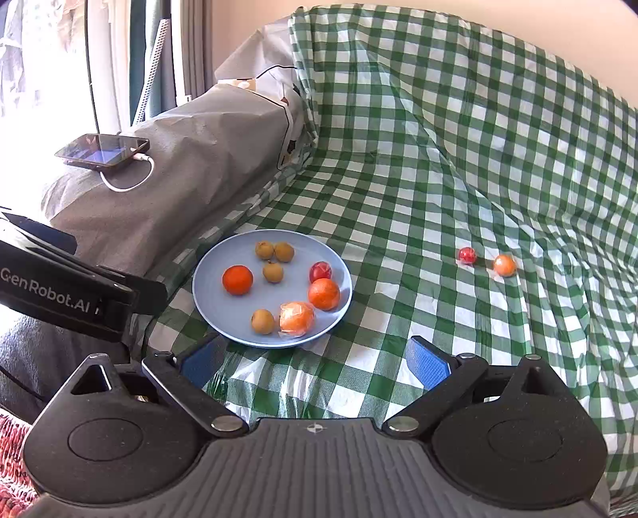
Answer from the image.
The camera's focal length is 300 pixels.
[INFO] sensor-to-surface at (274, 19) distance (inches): 28.6
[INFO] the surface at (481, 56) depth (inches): 19.0
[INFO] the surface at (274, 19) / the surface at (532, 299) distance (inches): 41.6
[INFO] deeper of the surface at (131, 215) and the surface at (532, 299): surface at (532, 299)
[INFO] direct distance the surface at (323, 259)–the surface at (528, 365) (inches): 13.6
